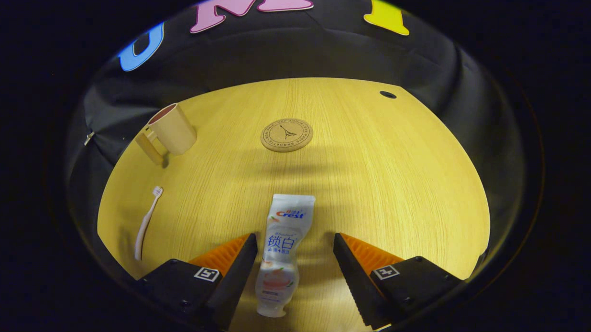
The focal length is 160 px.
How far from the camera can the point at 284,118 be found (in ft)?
1.026

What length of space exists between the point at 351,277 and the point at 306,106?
0.362 m

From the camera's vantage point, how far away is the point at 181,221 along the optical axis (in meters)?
0.171

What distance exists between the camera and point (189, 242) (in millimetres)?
151

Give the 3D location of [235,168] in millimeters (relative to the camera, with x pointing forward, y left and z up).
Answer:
(233, 96, -4)

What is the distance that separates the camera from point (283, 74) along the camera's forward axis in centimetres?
45.3

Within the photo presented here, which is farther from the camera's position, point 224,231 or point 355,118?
point 355,118

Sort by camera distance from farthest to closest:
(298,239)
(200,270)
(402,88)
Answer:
(402,88), (298,239), (200,270)

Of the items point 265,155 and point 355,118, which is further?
point 355,118

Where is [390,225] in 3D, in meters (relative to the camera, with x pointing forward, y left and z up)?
(0.153, -0.120, -0.083)

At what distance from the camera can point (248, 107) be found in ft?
1.205

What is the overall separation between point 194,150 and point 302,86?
37.1cm

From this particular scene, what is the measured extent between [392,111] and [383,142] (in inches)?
6.20

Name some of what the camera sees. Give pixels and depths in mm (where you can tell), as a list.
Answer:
- toothpaste (280, 252)
- coaster (287, 134): 273 mm
- cup (170, 129): 213 mm

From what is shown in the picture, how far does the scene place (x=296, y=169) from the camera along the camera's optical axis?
0.223 metres

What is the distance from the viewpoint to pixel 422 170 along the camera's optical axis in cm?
19.8

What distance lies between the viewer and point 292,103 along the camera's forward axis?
35.5cm

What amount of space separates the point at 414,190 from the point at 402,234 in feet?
0.265
